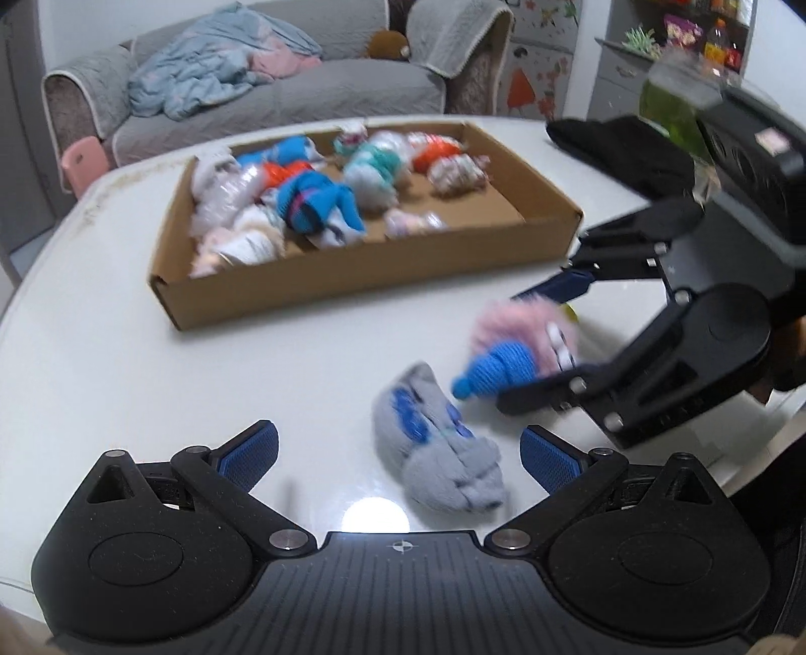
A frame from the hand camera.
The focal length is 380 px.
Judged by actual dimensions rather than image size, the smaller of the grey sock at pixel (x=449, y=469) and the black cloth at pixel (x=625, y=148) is the grey sock.
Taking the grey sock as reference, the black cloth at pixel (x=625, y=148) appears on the right side in the photo.
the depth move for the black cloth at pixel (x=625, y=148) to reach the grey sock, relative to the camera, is closer
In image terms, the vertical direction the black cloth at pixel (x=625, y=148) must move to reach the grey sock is down.
